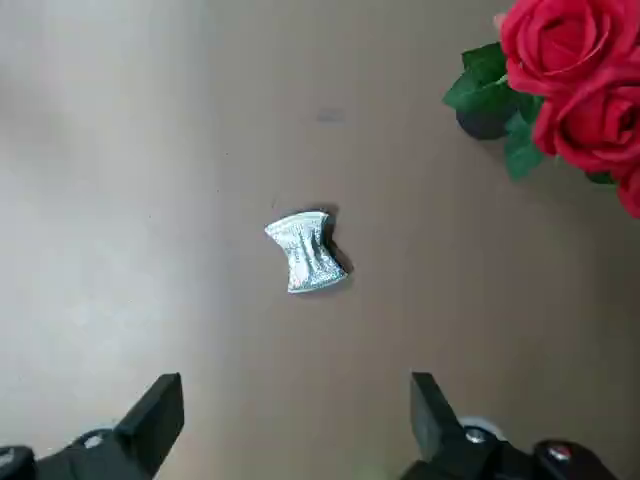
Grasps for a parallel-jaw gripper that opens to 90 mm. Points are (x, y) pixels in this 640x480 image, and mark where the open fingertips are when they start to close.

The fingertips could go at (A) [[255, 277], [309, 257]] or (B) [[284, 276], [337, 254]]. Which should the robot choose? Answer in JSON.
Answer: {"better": "B", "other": "finger_hits_object"}

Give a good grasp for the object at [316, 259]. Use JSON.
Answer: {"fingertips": [[281, 258], [333, 243]]}

